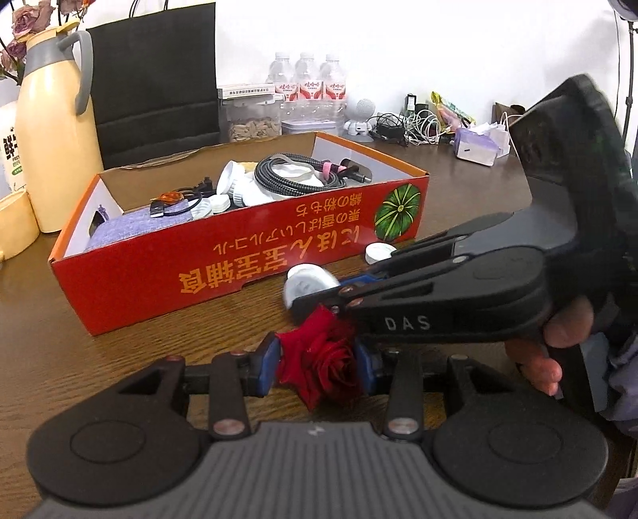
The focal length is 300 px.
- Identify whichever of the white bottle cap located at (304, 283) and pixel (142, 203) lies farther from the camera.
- pixel (142, 203)
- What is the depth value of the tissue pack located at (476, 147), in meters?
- It's 0.616 meters away.
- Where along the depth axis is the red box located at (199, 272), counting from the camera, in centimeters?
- I'd estimate 20.2 centimeters.
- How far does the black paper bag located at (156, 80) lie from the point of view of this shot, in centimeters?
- That's 40.1 centimeters.
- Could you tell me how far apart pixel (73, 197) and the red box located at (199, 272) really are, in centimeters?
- Roughly 31.2 centimeters.
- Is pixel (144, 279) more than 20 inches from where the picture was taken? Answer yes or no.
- no
